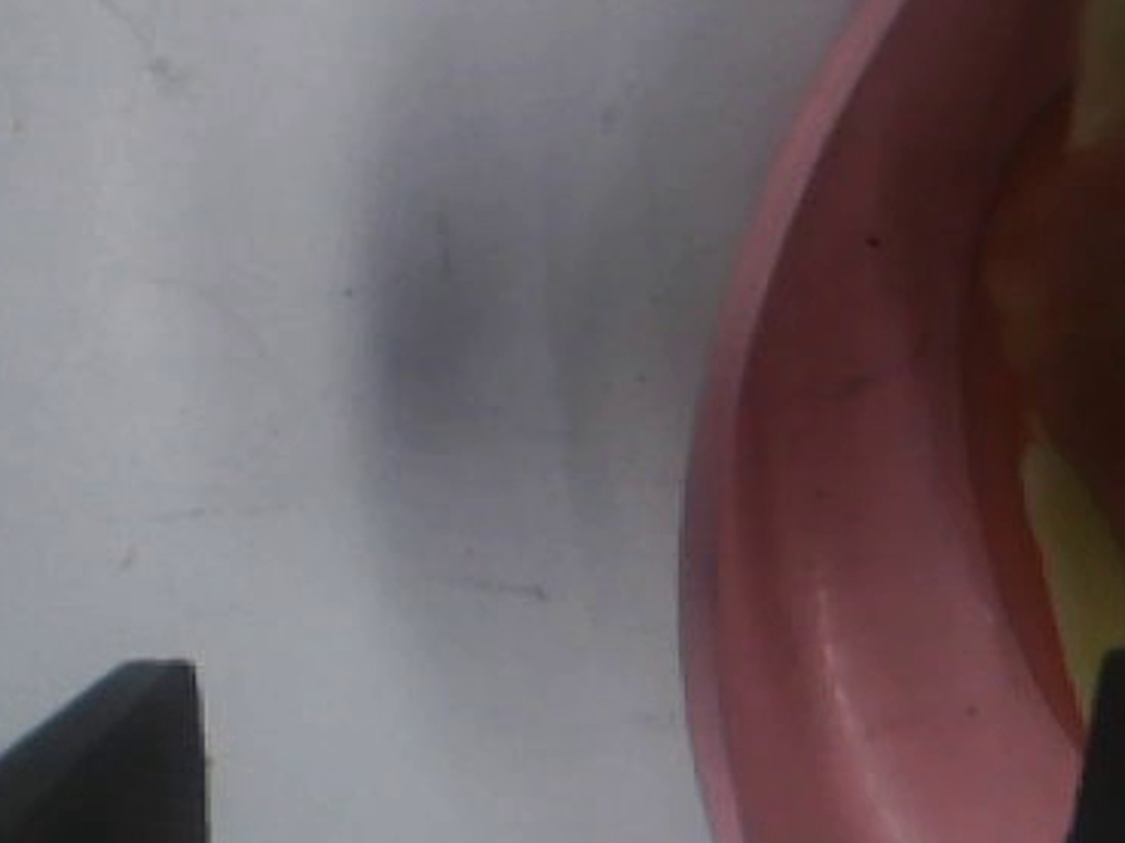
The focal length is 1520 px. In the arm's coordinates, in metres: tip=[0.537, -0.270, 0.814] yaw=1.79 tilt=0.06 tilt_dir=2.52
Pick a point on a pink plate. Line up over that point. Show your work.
Pink plate: at (885, 752)
Where the gripper would land: (611, 486)
Error right in the image ≈ 0.032 m
Error up in the image ≈ -0.029 m
Image right, in the arm's axes = (cos(yaw), sin(yaw)) = (cos(1.79), sin(1.79)) = (-0.217, 0.976)
Image up, in the arm's axes = (-sin(yaw), cos(yaw)) = (-0.976, -0.217)
Move = error right × image right + error up × image up = 0.032 × (-0.217, 0.976) + (-0.029) × (-0.976, -0.217) = (0.021, 0.038) m
Goal = tip + move = (0.537, -0.270) + (0.021, 0.038) = (0.558, -0.232) m
Distance to move = √(0.021² + 0.038²) = 0.043 m
Lined up before the move (within 0.02 m)? 0.043 ≥ 0.02, so no
